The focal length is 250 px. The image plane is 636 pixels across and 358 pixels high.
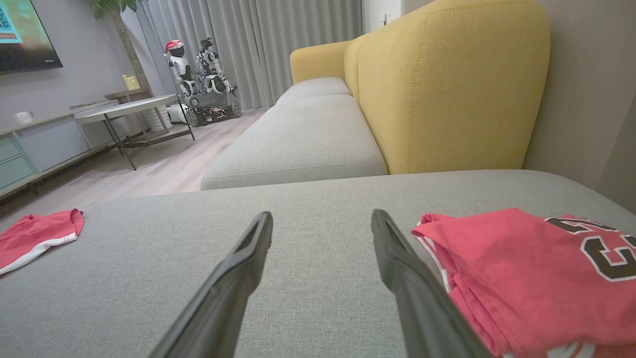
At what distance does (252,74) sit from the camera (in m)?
3.551

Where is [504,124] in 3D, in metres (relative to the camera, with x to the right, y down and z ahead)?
(0.411, -0.165, 0.530)

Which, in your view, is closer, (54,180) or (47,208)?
(47,208)

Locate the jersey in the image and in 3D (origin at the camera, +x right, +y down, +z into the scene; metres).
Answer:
[521,264], at (0.175, 0.056, 0.205)

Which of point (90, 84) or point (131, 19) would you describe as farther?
point (131, 19)

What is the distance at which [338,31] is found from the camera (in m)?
3.244

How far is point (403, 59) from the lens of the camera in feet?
1.771

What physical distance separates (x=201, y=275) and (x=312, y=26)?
378.7 centimetres

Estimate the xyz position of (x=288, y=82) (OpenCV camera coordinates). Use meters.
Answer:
(-0.433, -1.722, 3.595)

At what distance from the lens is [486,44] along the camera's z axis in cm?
46.1

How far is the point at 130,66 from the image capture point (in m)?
2.945

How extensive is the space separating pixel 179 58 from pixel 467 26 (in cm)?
381.9

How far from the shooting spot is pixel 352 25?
3.195 meters

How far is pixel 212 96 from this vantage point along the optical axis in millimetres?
3214

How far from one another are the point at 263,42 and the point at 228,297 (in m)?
4.009

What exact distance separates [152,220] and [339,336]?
0.407 meters

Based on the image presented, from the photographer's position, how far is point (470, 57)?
0.473 m

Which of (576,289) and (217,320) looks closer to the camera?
(217,320)
